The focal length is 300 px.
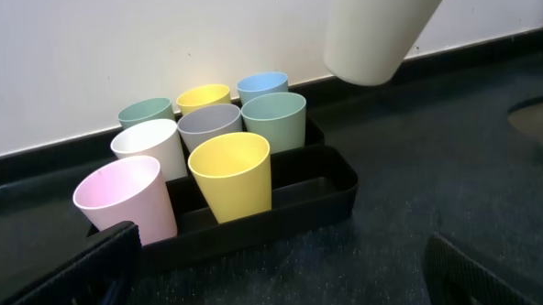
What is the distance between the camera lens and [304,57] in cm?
48.5

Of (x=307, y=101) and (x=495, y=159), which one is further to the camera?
(x=307, y=101)

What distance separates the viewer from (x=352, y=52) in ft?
0.682

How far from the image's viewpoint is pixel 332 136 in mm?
444

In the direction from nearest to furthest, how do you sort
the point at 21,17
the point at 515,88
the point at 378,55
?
1. the point at 378,55
2. the point at 21,17
3. the point at 515,88

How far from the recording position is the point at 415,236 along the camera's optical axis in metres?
0.272

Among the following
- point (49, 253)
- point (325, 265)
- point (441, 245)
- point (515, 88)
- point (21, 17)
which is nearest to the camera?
point (441, 245)

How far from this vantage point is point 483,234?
0.263m

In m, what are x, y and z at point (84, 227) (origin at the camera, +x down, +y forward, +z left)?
(0.092, 0.355, 0.227)

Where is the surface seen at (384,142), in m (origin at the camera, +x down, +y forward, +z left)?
(-0.014, 0.411, -0.156)

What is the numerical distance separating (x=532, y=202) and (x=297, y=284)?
9.29 inches

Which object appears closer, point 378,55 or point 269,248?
point 378,55

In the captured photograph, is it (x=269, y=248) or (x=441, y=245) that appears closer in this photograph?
(x=441, y=245)

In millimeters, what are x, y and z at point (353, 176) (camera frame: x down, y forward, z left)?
(23, 293, -81)

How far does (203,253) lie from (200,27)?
324 mm

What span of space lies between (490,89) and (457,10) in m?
0.147

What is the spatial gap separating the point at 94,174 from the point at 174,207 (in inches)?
3.67

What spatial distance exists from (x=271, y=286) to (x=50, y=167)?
1.436ft

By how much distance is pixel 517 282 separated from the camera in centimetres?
6.8

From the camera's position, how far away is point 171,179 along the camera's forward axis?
0.330 meters

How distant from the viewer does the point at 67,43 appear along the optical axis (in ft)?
1.352

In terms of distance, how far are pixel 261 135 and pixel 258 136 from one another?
0.163 feet

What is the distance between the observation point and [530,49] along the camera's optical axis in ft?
1.878
